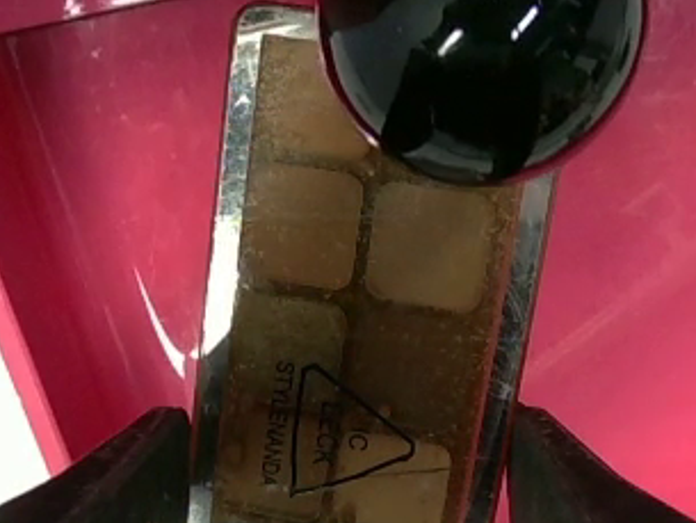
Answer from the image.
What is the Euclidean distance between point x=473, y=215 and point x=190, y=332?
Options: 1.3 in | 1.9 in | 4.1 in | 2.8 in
2.8 in
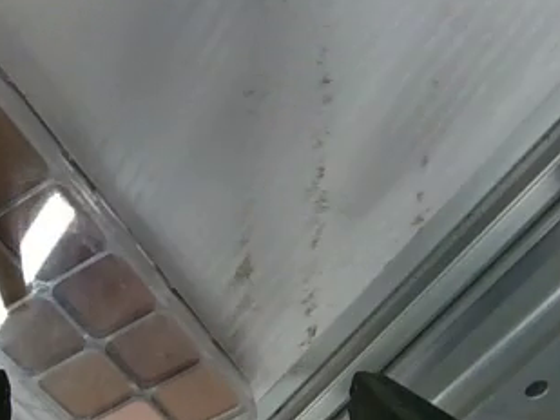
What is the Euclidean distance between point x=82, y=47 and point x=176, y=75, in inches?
0.8 in
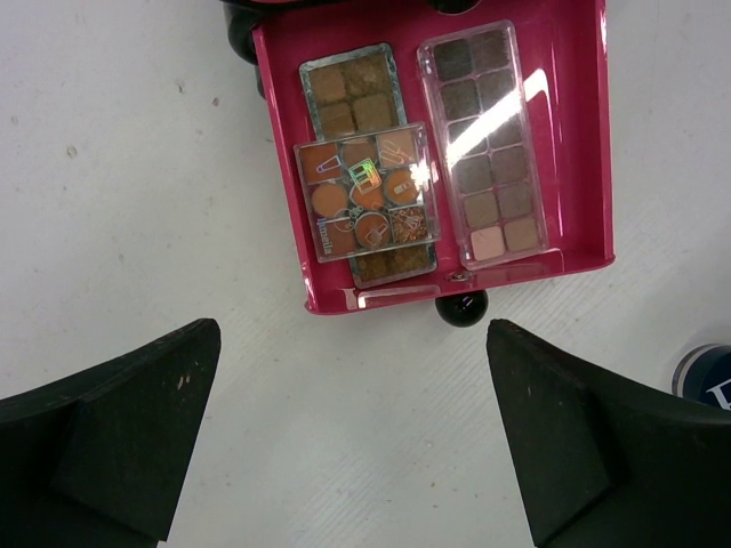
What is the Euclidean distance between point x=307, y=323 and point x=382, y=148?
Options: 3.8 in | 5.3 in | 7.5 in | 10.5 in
5.3 in
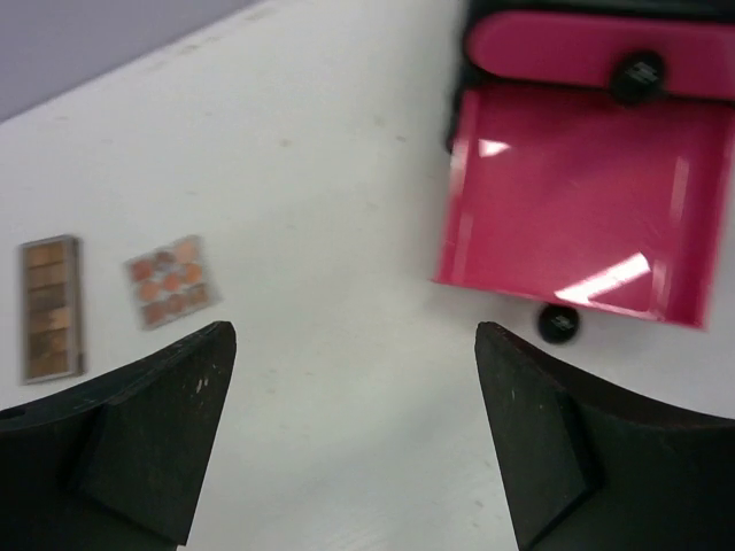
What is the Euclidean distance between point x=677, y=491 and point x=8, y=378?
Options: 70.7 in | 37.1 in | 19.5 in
19.5 in
